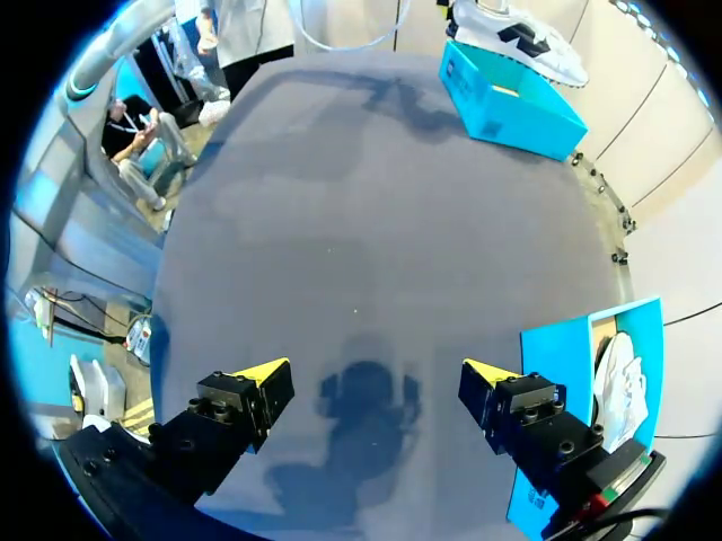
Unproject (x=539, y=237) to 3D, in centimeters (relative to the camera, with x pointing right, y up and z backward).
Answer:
(30.2, 7.4, -36.0)

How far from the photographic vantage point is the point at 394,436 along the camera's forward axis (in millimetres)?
264

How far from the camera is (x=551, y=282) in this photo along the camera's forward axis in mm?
335

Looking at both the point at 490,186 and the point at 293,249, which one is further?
the point at 490,186

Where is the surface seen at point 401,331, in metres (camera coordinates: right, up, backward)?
(0.032, -0.072, -0.307)

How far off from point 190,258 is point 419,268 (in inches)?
15.55

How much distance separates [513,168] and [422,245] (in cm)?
30.0

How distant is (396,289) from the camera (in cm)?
32.5

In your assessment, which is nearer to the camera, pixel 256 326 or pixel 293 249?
pixel 256 326

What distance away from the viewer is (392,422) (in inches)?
10.66

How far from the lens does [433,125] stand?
1.429 feet

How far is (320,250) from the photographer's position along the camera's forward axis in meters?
0.338

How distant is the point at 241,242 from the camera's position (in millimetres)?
340

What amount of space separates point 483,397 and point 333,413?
0.243m

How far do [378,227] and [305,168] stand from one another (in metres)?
0.184

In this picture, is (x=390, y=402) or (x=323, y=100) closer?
(x=390, y=402)

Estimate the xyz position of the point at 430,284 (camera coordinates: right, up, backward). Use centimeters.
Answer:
(7.6, -1.0, -32.8)

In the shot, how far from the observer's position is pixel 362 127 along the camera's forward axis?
424 mm

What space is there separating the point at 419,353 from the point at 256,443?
258 mm

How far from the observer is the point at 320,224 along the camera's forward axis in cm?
35.1

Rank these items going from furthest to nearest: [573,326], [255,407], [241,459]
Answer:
[573,326] → [241,459] → [255,407]

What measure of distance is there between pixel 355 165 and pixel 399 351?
31.7 centimetres

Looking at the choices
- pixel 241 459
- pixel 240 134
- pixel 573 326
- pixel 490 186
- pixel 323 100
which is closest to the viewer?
pixel 241 459
